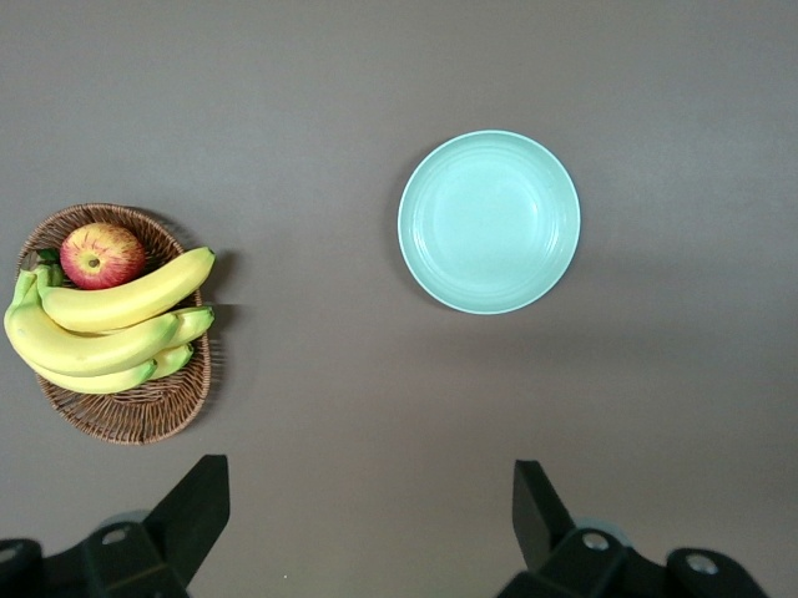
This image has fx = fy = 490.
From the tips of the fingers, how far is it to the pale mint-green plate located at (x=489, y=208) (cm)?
42.9
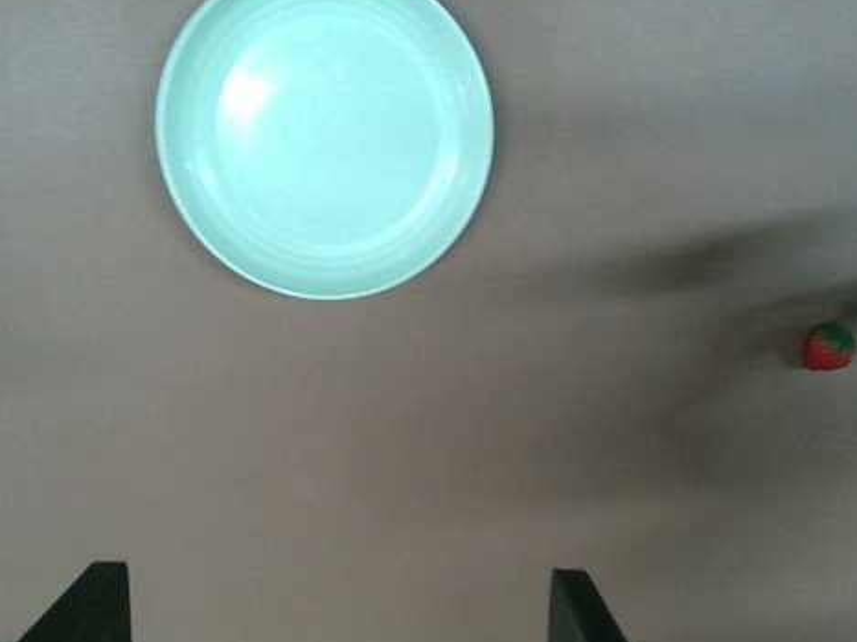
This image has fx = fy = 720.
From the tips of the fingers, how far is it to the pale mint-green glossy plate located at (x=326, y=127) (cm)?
34.0
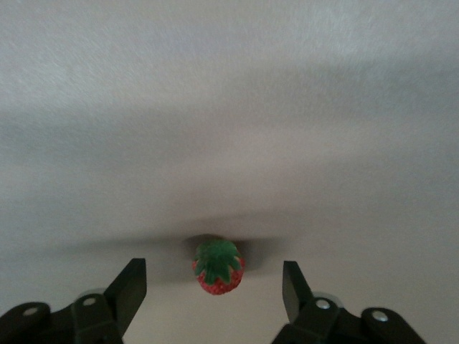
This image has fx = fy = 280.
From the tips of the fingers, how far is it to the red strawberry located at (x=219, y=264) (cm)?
1.5
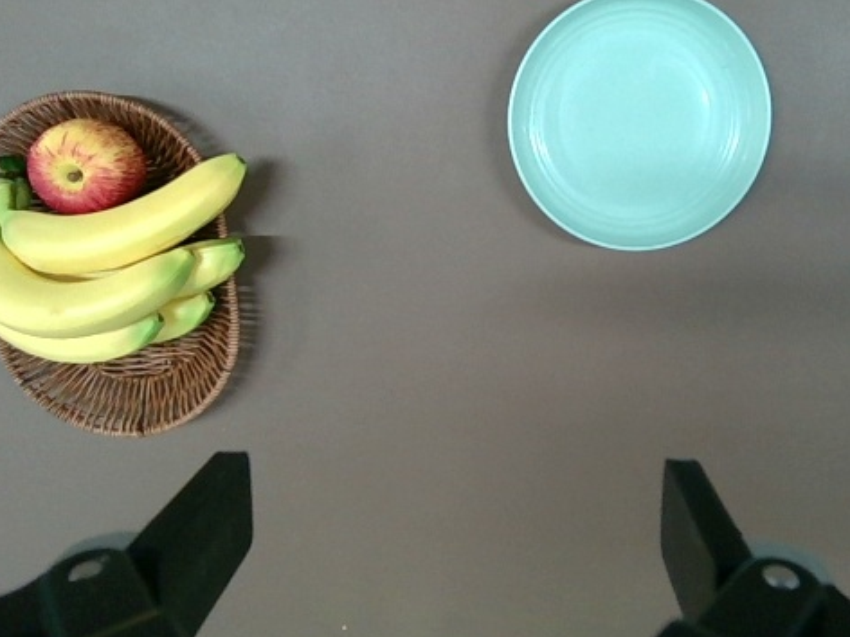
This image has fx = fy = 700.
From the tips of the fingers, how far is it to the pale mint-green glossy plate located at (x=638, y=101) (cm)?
43.1
